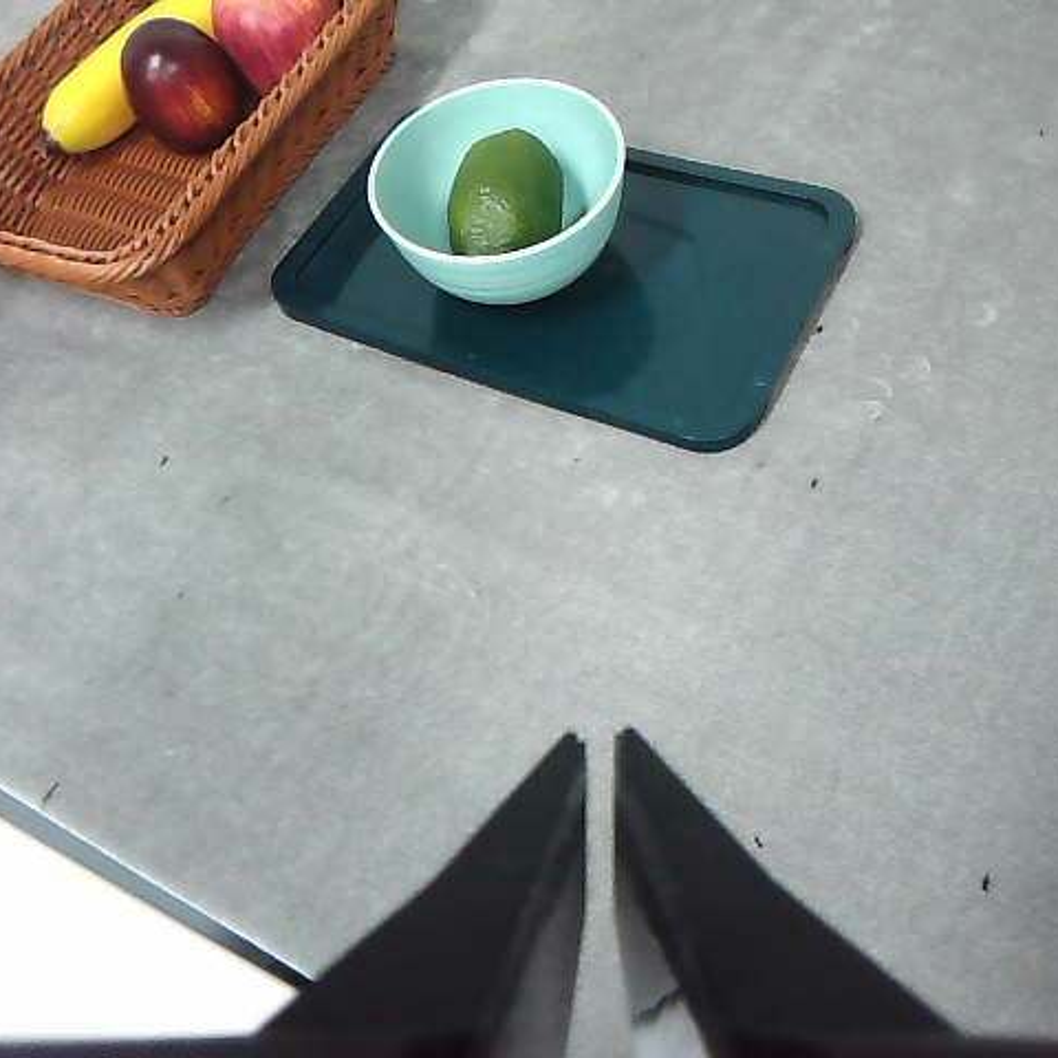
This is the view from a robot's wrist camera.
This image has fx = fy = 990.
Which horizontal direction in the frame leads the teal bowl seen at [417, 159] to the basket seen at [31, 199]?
left
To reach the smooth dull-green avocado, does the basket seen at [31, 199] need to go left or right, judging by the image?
right
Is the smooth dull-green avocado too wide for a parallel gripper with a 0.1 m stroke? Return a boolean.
false
